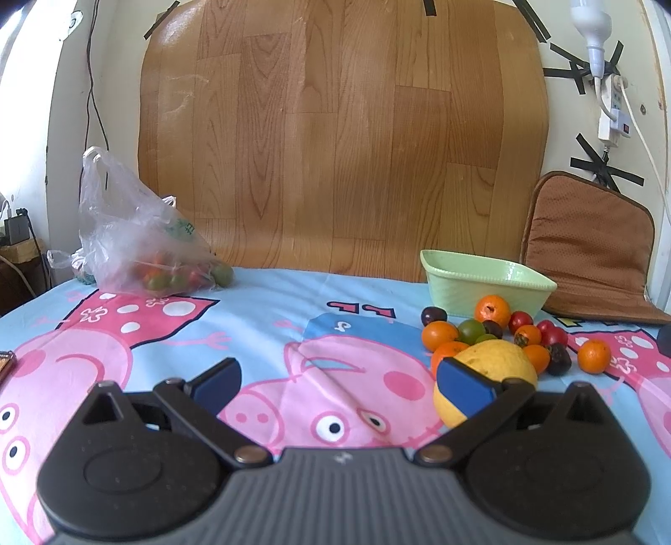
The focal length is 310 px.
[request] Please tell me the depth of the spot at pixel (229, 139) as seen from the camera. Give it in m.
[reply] That's 0.473m.
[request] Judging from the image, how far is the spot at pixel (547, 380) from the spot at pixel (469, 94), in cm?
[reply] 42.2cm
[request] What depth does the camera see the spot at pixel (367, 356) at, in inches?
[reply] Close to 10.1in.
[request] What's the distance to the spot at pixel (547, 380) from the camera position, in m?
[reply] Depth: 0.222m.
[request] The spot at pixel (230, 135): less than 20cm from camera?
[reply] no
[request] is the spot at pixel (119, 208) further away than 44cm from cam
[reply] no
